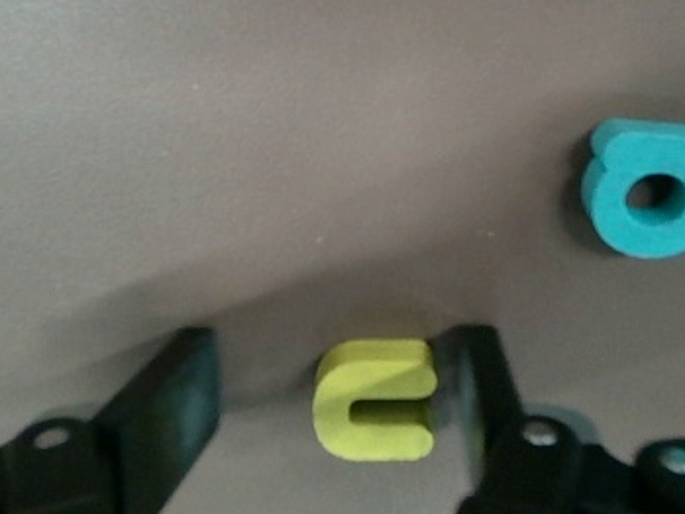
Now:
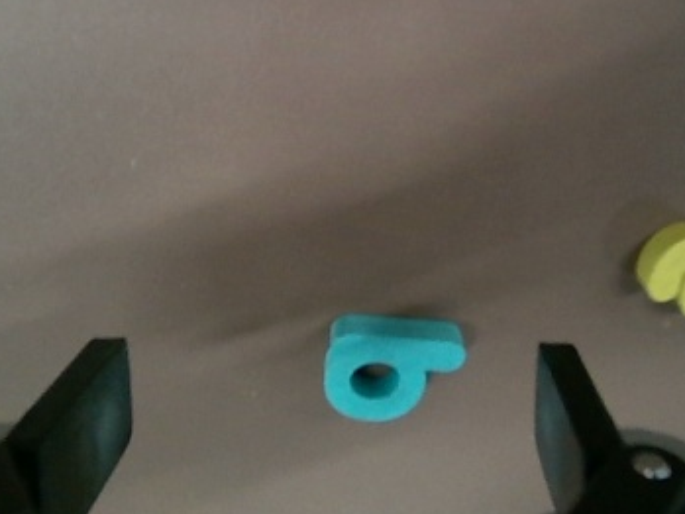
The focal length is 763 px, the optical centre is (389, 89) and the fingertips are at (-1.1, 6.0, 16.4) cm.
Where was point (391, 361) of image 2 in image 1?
[677, 172]
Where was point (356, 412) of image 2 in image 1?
[636, 246]
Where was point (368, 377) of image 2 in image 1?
[648, 195]
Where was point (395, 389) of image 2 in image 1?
[684, 210]
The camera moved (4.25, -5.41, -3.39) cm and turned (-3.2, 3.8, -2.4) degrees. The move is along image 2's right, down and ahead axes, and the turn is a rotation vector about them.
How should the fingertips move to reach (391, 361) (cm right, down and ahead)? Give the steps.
In image 1: (677, 172)
Lens distortion: small
With the camera's turn undone = (677, 172) rotated by (3.2, -3.8, 2.4) degrees = (617, 138)
Shift in x = 617 − 391 = 226 px
Pixels from centre = 617 − 389 = 228 px
Depth = (focal length × move right − pixels from centre × move ahead) ÷ shift = (763 × 4.25 − 228 × (-3.39)) ÷ 226 = (3242.75 − (-772.92)) ÷ 226 = 4015.67 ÷ 226 = 17.8 cm
Right of the camera = (x − centre x) × depth ÷ focal length = (391 − 389) × 17.8 ÷ 763 = 0.0 cm
Down from the camera = (y − centre y) × depth ÷ focal length = (361 − 89) × 17.8 ÷ 763 = 6.3 cm
From the fingertips = (right, down, depth) − fingertips = (0.0, 6.3, 17.8) − (-1.1, 6.0, 16.4) = (1.1, 0.3, 1.4) cm
Between the fingers? maybe
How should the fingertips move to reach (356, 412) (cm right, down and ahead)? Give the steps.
In image 1: (636, 246)
Lens distortion: small
With the camera's turn undone = (636, 246) rotated by (3.2, -3.8, 2.4) degrees = (573, 208)
Shift in x = 573 − 356 = 217 px
Pixels from centre = 573 − 389 = 184 px
Depth = (focal length × move right − pixels from centre × move ahead) ÷ shift = (763 × 4.25 − 184 × (-3.39)) ÷ 217 = (3242.75 − (-623.76)) ÷ 217 = 3866.51 ÷ 217 = 17.8 cm
Right of the camera = (x − centre x) × depth ÷ focal length = (356 − 389) × 17.8 ÷ 763 = -0.8 cm
Down from the camera = (y − centre y) × depth ÷ focal length = (412 − 89) × 17.8 ÷ 763 = 7.5 cm
From the fingertips = (right, down, depth) − fingertips = (-0.8, 7.5, 17.8) − (-1.1, 6.0, 16.4) = (0.3, 1.5, 1.4) cm
Between the fingers? maybe
